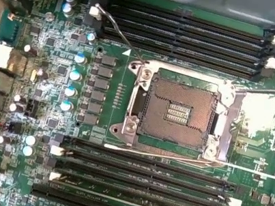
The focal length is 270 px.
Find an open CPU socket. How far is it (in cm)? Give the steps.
Pixel: (178, 106)
Opposite edges: (129, 100), (225, 122)
Size in the image = sqrt((225 - 129)^2 + (122 - 100)^2) = 98 px
Actual size: about 8.1 cm
Depth = focal length * actual size / size in the image = 270 * 8.1 / 98 = 22.3 cm
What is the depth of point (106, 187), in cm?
22.7
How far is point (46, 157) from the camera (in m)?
0.231
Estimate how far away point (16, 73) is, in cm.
22.3
